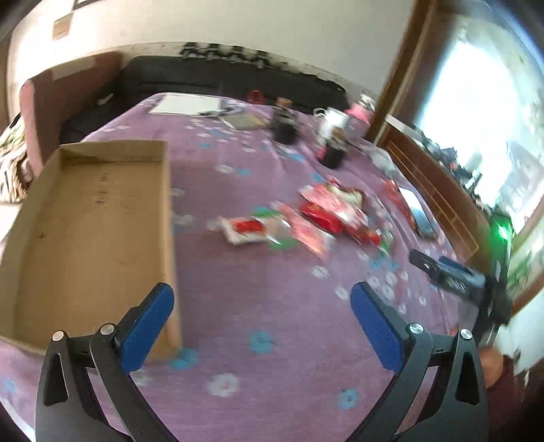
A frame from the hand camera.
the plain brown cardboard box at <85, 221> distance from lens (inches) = 7.3
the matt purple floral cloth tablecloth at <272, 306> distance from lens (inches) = 7.8
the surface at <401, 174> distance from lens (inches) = 23.4
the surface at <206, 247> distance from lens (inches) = 9.0
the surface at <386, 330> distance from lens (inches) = 2.6
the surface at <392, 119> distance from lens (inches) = 45.8
